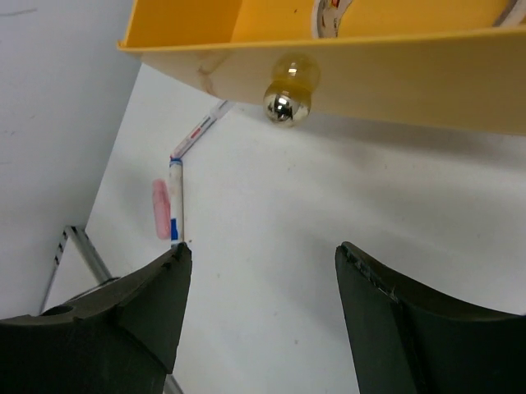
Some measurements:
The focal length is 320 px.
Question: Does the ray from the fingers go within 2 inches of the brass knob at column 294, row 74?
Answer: no

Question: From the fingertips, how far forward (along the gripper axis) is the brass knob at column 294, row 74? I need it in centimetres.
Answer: About 4.5 centimetres along the axis.

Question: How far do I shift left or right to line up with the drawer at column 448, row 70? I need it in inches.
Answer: 2.1 inches to the right.

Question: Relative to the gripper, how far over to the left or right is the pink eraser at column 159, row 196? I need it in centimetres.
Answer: My estimate is 14.2 centimetres to the left.

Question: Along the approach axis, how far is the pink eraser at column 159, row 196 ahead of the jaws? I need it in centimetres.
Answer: 21.4 centimetres more.

